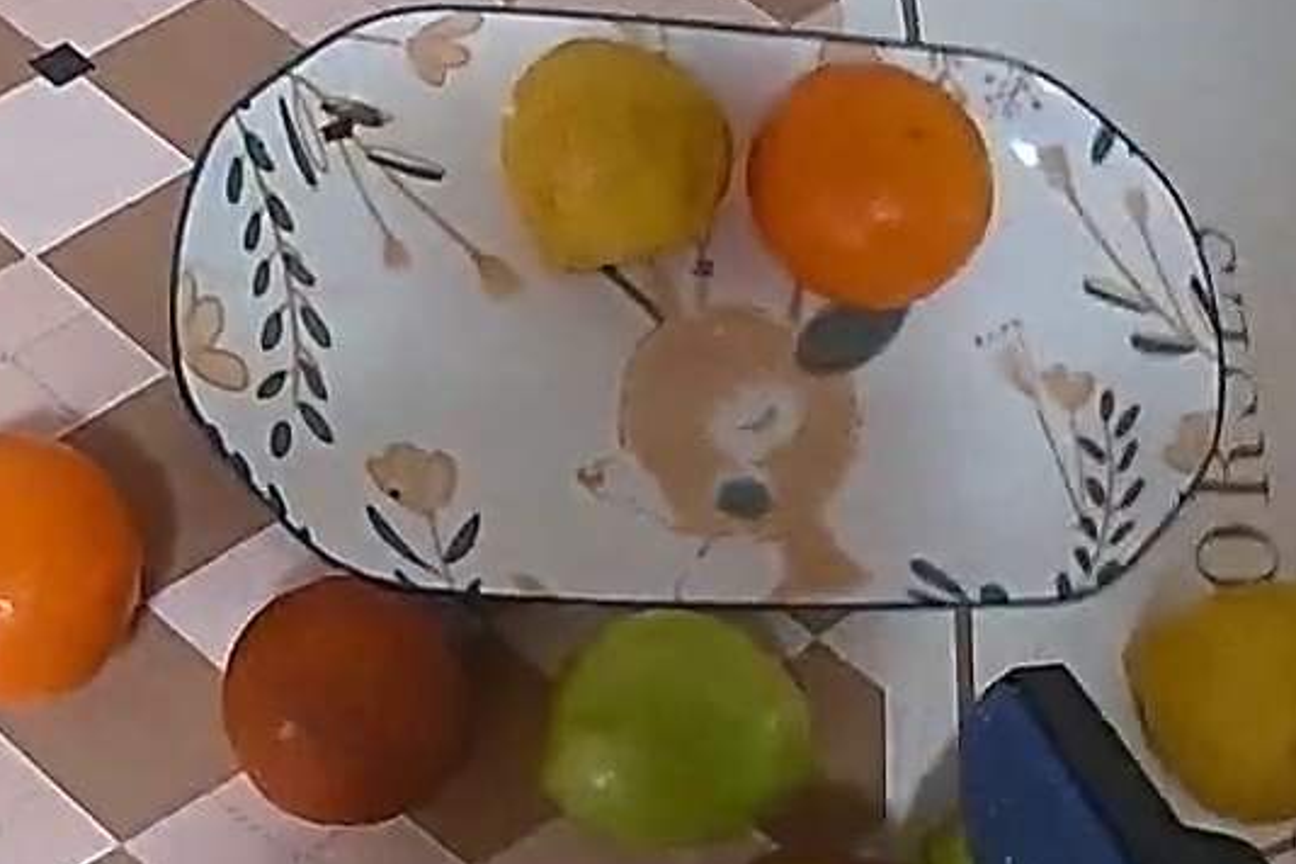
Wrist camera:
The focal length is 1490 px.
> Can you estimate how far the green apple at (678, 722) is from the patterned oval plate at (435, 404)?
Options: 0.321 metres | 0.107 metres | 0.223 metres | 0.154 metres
0.107 metres
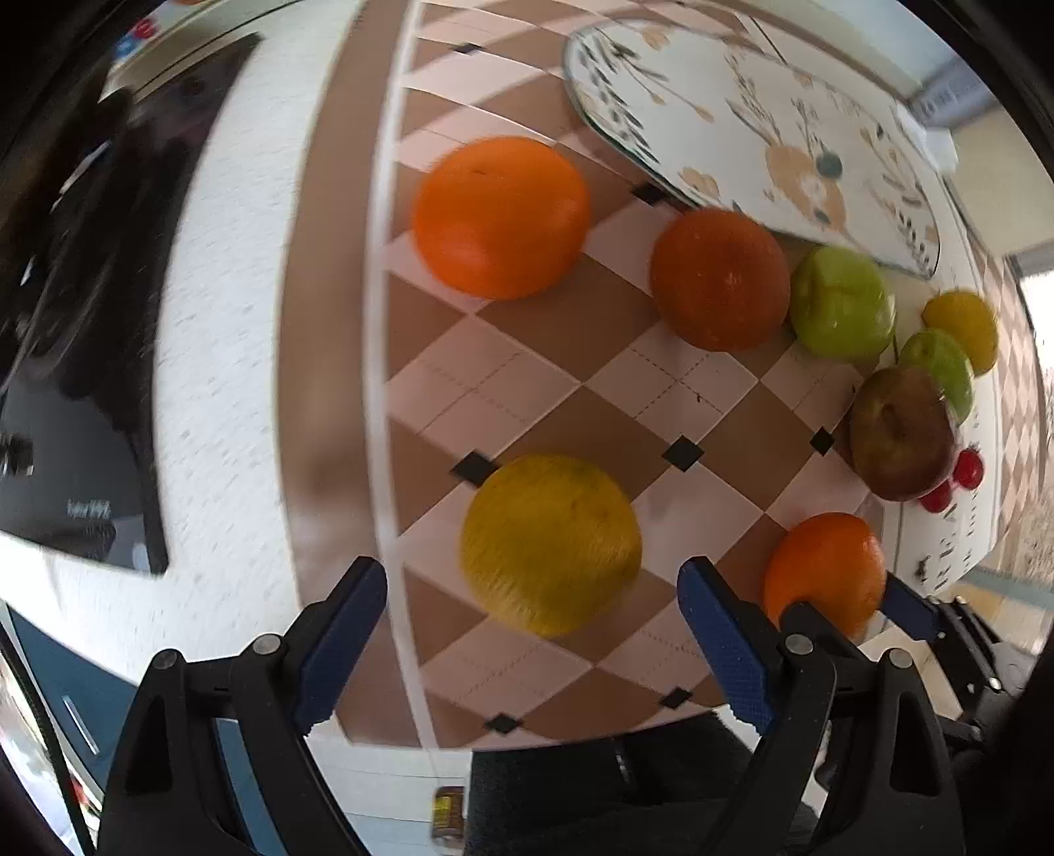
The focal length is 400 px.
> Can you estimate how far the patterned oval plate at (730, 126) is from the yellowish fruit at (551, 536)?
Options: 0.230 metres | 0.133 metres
0.230 metres
